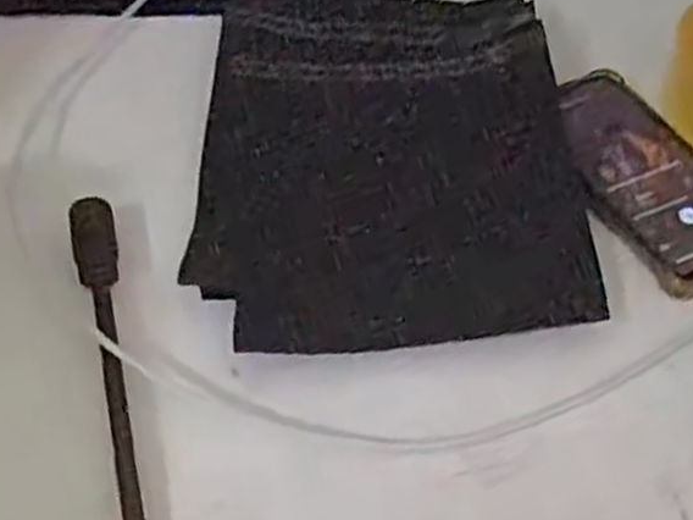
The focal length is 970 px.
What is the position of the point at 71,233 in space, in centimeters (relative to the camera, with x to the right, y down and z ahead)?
(-14.8, -1.4, 51.8)

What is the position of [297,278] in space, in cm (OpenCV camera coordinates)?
(-2.6, 1.0, 50.9)

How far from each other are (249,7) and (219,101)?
90 mm

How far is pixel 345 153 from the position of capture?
561mm

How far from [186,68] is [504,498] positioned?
0.335m

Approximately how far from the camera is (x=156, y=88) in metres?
0.601

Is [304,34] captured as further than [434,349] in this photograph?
Yes

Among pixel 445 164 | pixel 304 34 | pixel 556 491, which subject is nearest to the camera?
pixel 556 491

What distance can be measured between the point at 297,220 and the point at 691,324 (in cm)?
21.3

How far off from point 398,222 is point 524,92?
4.76 inches

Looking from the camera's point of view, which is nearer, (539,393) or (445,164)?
(539,393)

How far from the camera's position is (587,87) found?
59.8 cm

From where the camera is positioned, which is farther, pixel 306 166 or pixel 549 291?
pixel 306 166

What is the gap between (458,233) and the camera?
524 mm

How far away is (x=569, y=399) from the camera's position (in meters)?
0.472

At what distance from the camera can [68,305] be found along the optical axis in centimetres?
48.3

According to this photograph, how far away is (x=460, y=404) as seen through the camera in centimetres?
47.4

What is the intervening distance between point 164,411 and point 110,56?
0.907 feet

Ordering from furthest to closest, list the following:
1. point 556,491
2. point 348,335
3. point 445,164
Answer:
point 445,164 > point 348,335 > point 556,491

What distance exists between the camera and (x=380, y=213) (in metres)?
0.535

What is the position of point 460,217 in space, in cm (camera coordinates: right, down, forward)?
(6.2, -2.3, 53.1)

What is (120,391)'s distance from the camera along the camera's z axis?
45.6 cm

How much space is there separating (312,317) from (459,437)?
96mm
